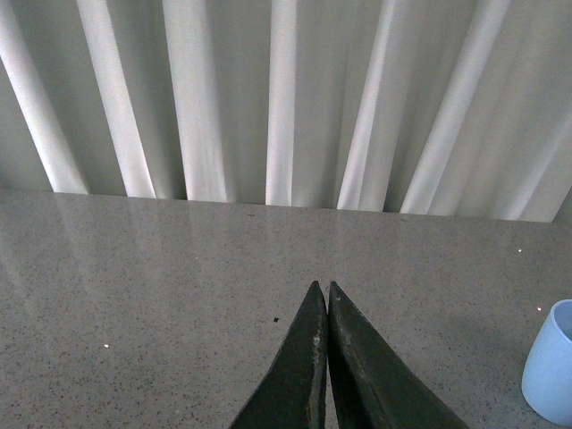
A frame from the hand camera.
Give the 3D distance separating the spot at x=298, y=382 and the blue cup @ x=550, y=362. Around 37 cm, point to point.
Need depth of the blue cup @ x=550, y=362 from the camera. 32 cm or so.
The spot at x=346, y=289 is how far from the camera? Maybe 49 cm.
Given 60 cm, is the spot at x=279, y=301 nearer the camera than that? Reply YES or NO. YES
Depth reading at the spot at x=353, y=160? It's roughly 61 cm from the lens.
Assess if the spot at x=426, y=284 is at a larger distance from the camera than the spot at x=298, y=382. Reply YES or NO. YES
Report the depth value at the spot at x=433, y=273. That's 52 cm.
